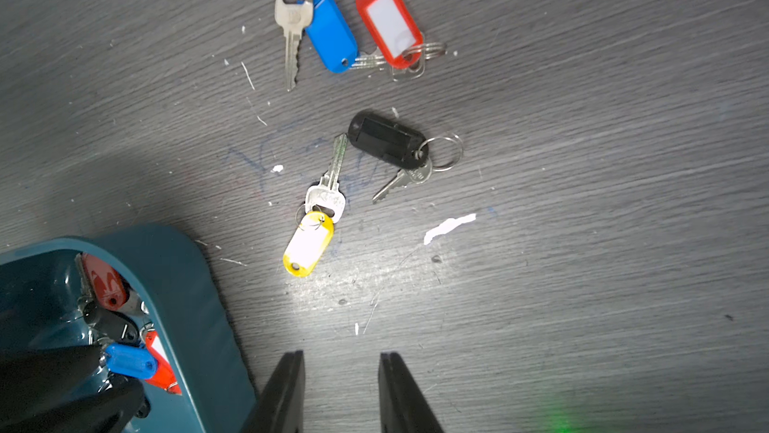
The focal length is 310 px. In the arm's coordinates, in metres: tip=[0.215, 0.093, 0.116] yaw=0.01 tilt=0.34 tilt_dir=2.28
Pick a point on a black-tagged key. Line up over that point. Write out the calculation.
Black-tagged key: pixel (383, 138)
Going straight down, the gripper lands at: (390, 236)
Offset right in the picture ≈ -0.004 m
Offset up in the picture ≈ 0.058 m
Picture right, in the arm's axes = (cos(yaw), sin(yaw)) = (cos(0.01), sin(0.01)) = (1.000, 0.010)
Picture up, in the arm's axes = (-sin(yaw), cos(yaw)) = (-0.010, 1.000)
Move = offset right × picture right + offset up × picture up = -0.004 × (1.000, 0.010) + 0.058 × (-0.010, 1.000) = (-0.005, 0.058) m
Goal = tip + move = (0.215, 0.093) + (-0.005, 0.058) = (0.210, 0.151) m
Distance to move = √((-0.005)² + 0.058²) = 0.058 m
Lined up already (within 0.02 m)? 0.058 ≥ 0.02, so no
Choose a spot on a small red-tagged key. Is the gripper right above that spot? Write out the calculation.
Small red-tagged key: pixel (389, 23)
Going straight down, the gripper lands at: (390, 236)
Offset right in the picture ≈ -0.003 m
Offset up in the picture ≈ 0.115 m
Picture right, in the arm's axes = (cos(yaw), sin(yaw)) = (cos(0.01), sin(0.01)) = (1.000, 0.010)
Picture up, in the arm's axes = (-sin(yaw), cos(yaw)) = (-0.010, 1.000)
Move = offset right × picture right + offset up × picture up = -0.003 × (1.000, 0.010) + 0.115 × (-0.010, 1.000) = (-0.004, 0.115) m
Goal = tip + move = (0.215, 0.093) + (-0.004, 0.115) = (0.211, 0.208) m
Distance to move = √((-0.004)² + 0.115²) = 0.115 m
Lined up (within 0.02 m)? 0.115 ≥ 0.02, so no
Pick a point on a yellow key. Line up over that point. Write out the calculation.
Yellow key: pixel (312, 237)
Going straight down, the gripper lands at: (390, 236)
Offset right in the picture ≈ -0.050 m
Offset up in the picture ≈ -0.003 m
Picture right, in the arm's axes = (cos(yaw), sin(yaw)) = (cos(0.01), sin(0.01)) = (1.000, 0.010)
Picture up, in the arm's axes = (-sin(yaw), cos(yaw)) = (-0.010, 1.000)
Move = offset right × picture right + offset up × picture up = -0.050 × (1.000, 0.010) + (-0.003) × (-0.010, 1.000) = (-0.050, -0.004) m
Goal = tip + move = (0.215, 0.093) + (-0.050, -0.004) = (0.165, 0.089) m
Distance to move = √((-0.050)² + (-0.004)²) = 0.050 m
Lined up already (within 0.02 m)? 0.050 ≥ 0.02, so no
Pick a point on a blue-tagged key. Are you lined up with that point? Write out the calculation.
Blue-tagged key: pixel (331, 35)
Going straight down, the gripper lands at: (390, 236)
Offset right in the picture ≈ -0.035 m
Offset up in the picture ≈ 0.110 m
Picture right, in the arm's axes = (cos(yaw), sin(yaw)) = (cos(0.01), sin(0.01)) = (1.000, 0.010)
Picture up, in the arm's axes = (-sin(yaw), cos(yaw)) = (-0.010, 1.000)
Move = offset right × picture right + offset up × picture up = -0.035 × (1.000, 0.010) + 0.110 × (-0.010, 1.000) = (-0.036, 0.110) m
Goal = tip + move = (0.215, 0.093) + (-0.036, 0.110) = (0.179, 0.203) m
Distance to move = √((-0.036)² + 0.110²) = 0.116 m
Lined up (within 0.02 m)? 0.116 ≥ 0.02, so no
